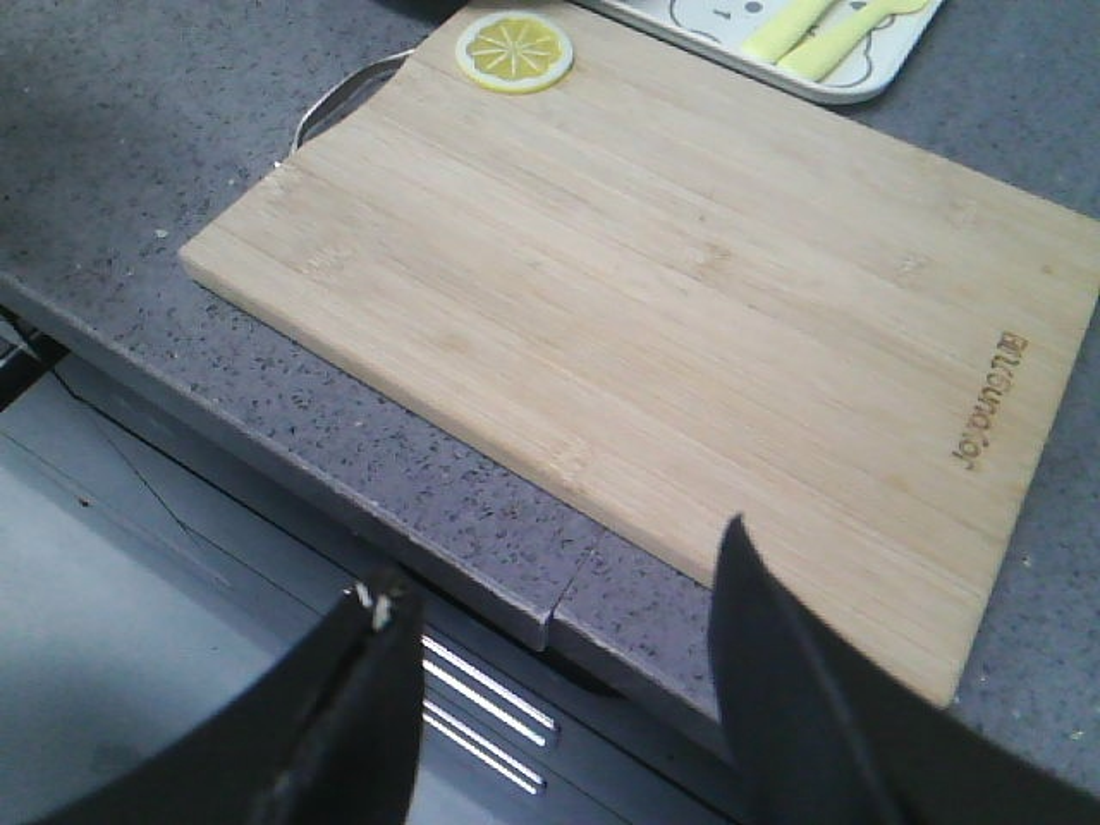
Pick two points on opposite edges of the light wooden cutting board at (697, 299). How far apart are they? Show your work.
Physical size ≈ 32.0 cm
Endpoints: (347, 120), (1031, 470)
Size in pixels = √((1031 - 347)² + (470 - 120)²) = 768 px
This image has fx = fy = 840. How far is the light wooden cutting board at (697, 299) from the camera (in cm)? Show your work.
Depth = focal length × physical size / size in pixels = 840 × 32.0 / 768 = 35.0 cm
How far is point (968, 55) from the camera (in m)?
0.46
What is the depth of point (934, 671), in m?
0.27
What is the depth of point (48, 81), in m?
0.42
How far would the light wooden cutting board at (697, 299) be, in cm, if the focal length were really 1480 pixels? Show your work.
Depth = focal length × physical size / size in pixels = 1480 × 32.0 / 768 = 61.7 cm
